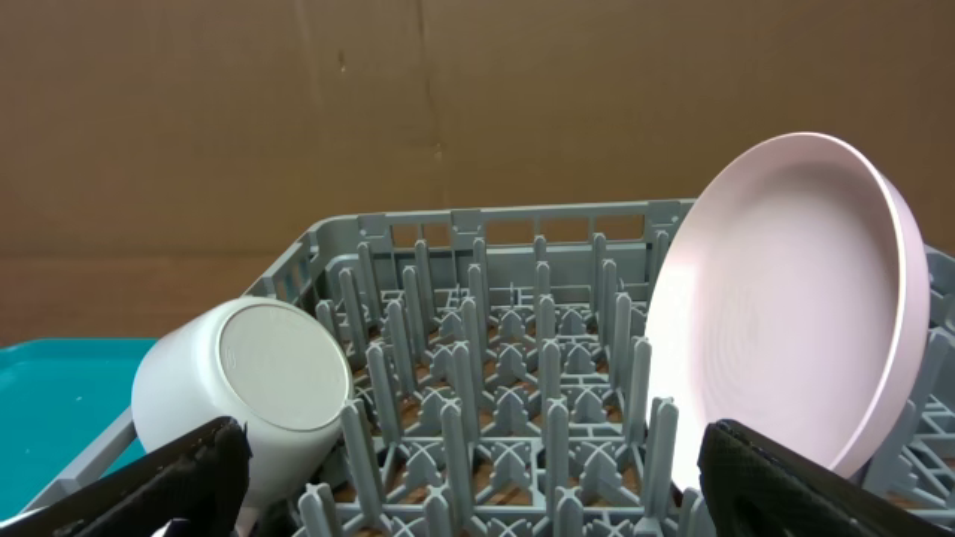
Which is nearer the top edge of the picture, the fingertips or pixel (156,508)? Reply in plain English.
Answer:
The fingertips are closer to the top edge than pixel (156,508).
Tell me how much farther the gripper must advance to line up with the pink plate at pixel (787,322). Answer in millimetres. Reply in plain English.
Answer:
135 millimeters.
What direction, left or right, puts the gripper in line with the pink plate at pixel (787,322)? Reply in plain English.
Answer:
Right!
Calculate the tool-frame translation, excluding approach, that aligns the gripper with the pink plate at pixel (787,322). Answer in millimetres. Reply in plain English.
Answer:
Move 155 millimeters right and 54 millimeters down.
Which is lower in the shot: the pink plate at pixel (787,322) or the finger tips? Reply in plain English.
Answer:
In the shot, the finger tips appear lower than the pink plate at pixel (787,322).
